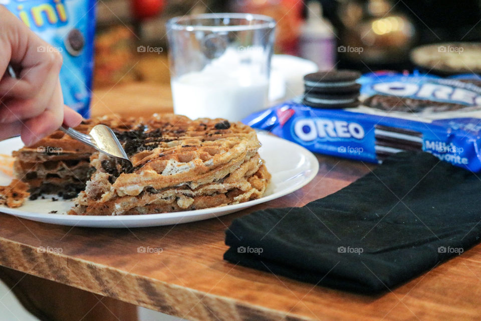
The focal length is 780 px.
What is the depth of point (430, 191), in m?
0.504
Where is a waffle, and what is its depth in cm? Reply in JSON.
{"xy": [154, 166], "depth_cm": 46.8}
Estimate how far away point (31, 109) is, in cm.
45.0
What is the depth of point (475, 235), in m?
0.442
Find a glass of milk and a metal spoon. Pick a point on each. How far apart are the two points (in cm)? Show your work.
Glass of milk: at (220, 63), depth: about 68.1 cm
Metal spoon: at (94, 136), depth: about 50.9 cm
Gap in the image plane: about 10.4 cm
Depth gap = 68.1 - 50.9 = 17.2 cm
Distance = sqrt(gap in the image plane^2 + depth gap^2) = sqrt(10.4^2 + 17.2^2) = 20.1 cm
